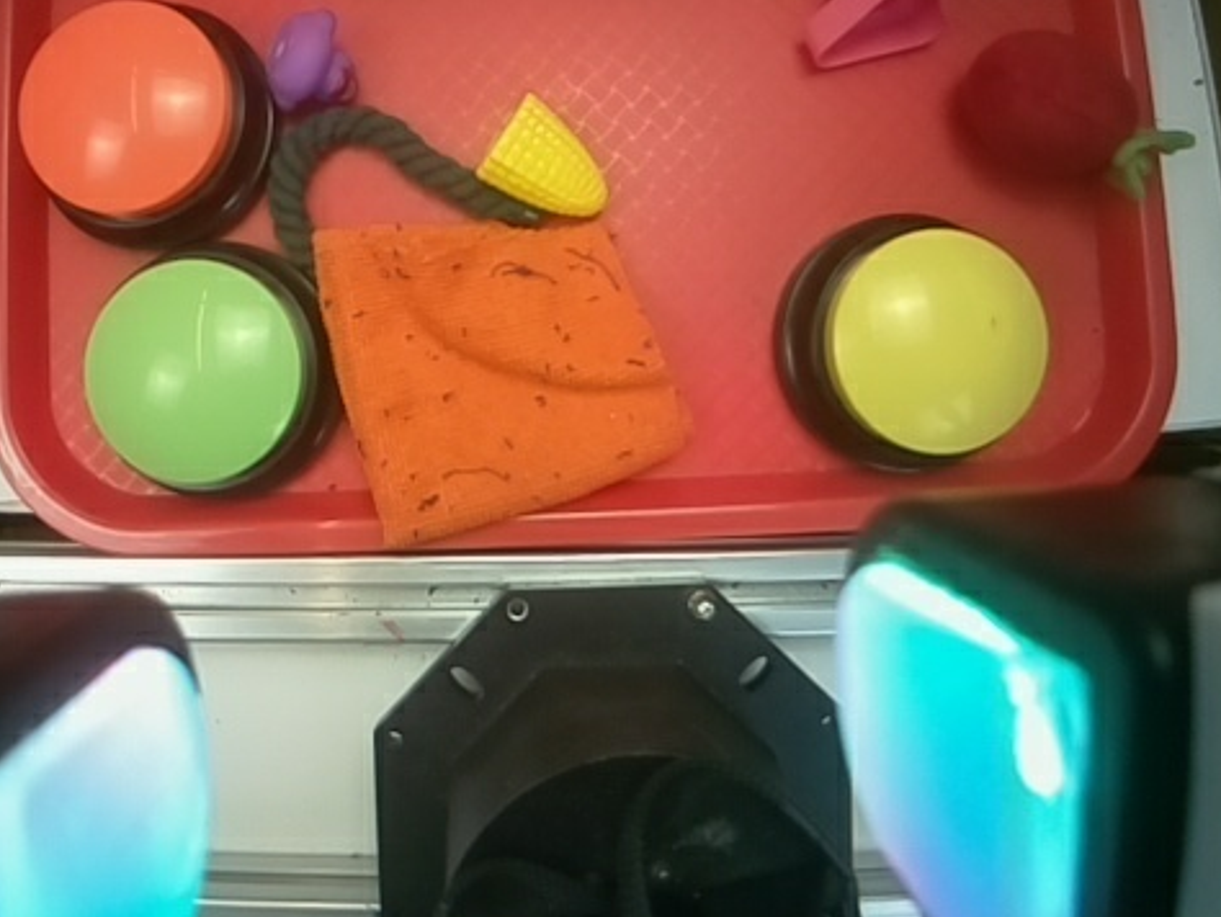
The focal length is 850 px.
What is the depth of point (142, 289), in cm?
25.4
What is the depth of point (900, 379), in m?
0.259
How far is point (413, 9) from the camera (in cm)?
30.3
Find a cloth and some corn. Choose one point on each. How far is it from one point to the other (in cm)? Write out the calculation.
Cloth: at (495, 372), depth ≈ 27.1 cm
Corn: at (542, 158), depth ≈ 27.2 cm
Gap in the image plane ≈ 7.0 cm
Depth gap = 27.2 - 27.1 = 0.1 cm
Distance = sqrt(gap in the image plane^2 + depth gap^2) = sqrt(7.0^2 + 0.1^2) = 7.0 cm
